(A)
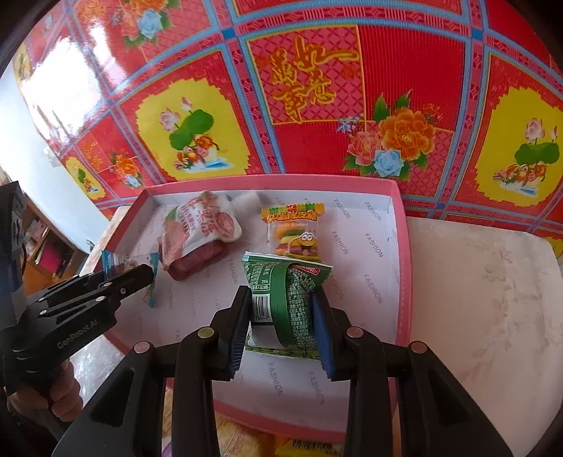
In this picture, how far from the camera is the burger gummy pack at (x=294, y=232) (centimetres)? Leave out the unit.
15.0
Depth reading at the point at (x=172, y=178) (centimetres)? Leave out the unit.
21.4
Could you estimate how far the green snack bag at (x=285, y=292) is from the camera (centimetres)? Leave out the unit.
10.4
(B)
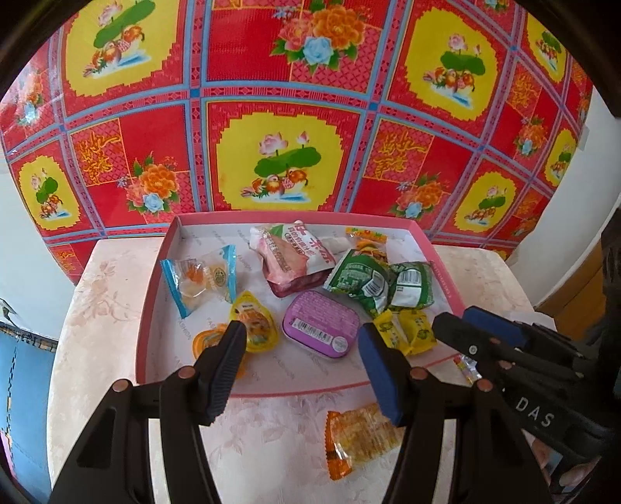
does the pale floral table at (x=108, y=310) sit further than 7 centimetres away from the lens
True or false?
true
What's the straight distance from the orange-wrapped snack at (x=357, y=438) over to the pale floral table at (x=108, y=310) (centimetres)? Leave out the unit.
23.4
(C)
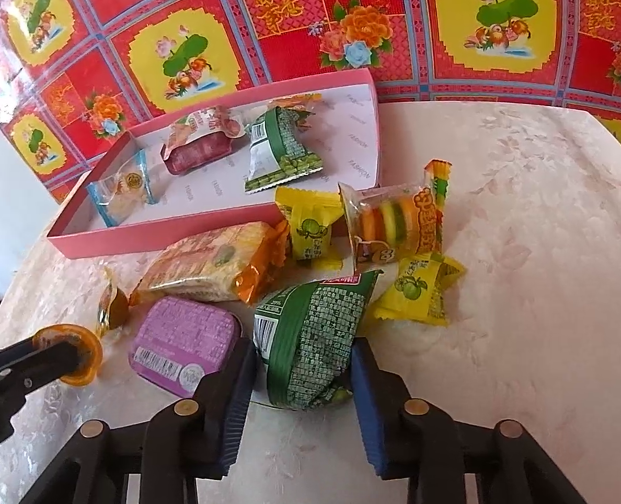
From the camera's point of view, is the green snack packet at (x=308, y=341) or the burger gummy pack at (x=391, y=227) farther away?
burger gummy pack
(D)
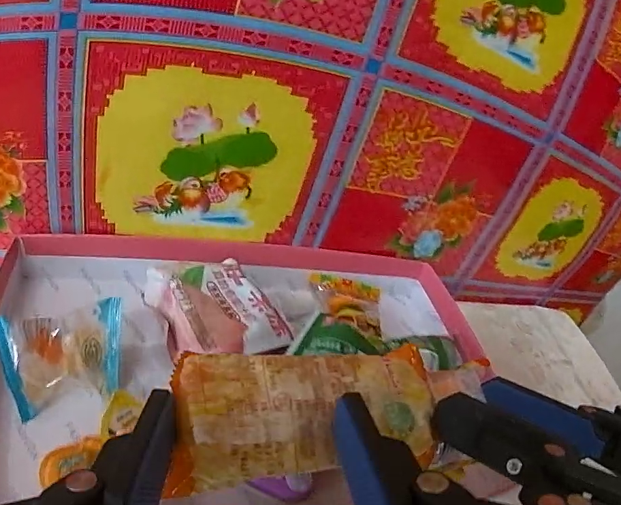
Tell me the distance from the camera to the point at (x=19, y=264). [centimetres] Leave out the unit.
19.4
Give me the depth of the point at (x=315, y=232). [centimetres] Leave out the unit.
26.3
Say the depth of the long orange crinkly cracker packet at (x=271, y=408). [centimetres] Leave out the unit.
11.8
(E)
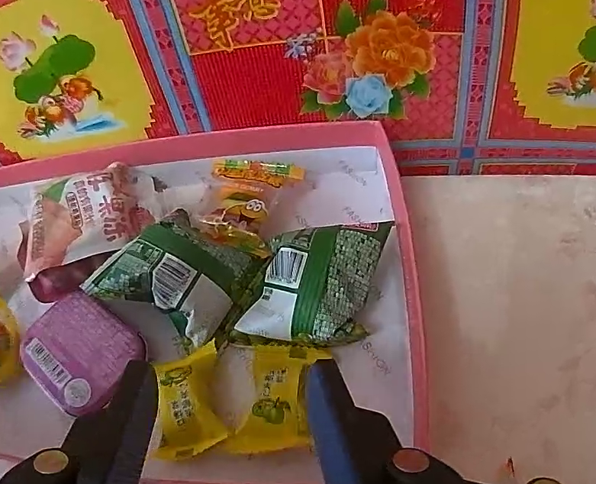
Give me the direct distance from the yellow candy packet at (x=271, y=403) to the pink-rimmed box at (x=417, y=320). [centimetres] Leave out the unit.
6.0
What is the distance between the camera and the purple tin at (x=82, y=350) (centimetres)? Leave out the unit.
17.9
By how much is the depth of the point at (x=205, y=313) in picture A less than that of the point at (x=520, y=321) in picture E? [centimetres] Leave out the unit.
3.7
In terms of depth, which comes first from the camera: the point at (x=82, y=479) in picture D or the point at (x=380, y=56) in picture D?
point at (x=82, y=479) in picture D
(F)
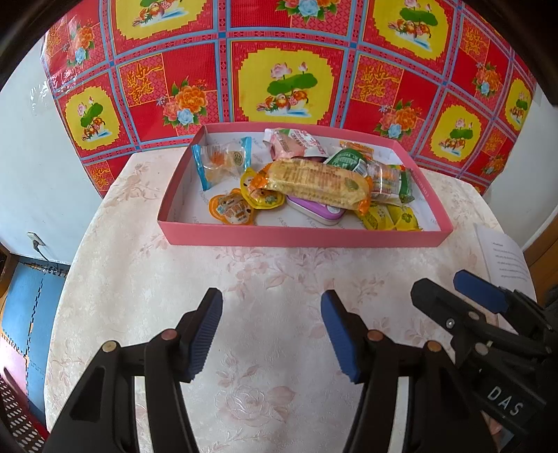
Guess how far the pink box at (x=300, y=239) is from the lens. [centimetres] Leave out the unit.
16.4
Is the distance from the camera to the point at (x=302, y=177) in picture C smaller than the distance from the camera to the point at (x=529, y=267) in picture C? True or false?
false
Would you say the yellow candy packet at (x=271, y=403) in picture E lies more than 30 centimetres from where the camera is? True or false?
false
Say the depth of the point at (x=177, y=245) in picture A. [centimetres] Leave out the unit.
15.7
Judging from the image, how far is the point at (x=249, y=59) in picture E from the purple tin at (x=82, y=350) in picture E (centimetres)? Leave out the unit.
15.1
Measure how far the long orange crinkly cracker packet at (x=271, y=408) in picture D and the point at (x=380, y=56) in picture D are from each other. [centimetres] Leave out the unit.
17.3
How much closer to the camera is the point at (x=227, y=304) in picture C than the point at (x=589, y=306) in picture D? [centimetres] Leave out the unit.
29.7
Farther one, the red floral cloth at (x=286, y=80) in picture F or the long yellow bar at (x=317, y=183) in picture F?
red floral cloth
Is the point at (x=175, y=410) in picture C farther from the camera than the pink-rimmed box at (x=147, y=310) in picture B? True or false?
false
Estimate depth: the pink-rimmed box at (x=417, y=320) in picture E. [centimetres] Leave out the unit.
16.2
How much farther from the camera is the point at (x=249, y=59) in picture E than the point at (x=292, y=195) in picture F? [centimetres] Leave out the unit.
2.9
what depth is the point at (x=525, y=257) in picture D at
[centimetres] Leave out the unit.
33.6
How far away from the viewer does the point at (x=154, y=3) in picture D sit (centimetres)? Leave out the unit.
14.9
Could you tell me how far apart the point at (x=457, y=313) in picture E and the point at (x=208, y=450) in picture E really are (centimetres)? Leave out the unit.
11.8
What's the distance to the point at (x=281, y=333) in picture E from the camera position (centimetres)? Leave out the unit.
17.7
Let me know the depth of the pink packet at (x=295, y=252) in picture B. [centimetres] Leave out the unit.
20.7
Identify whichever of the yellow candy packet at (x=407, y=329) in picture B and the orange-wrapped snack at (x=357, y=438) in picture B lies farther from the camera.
yellow candy packet
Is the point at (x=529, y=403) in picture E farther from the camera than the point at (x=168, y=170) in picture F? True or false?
false
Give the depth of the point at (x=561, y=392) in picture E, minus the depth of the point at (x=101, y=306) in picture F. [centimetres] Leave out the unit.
3.1
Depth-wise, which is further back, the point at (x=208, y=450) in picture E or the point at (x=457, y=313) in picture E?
point at (x=457, y=313) in picture E
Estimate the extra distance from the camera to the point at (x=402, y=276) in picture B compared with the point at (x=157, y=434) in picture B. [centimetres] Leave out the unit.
10.1
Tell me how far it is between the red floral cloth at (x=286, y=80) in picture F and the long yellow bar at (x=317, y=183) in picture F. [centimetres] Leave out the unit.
14.7
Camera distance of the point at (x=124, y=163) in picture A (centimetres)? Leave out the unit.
20.6
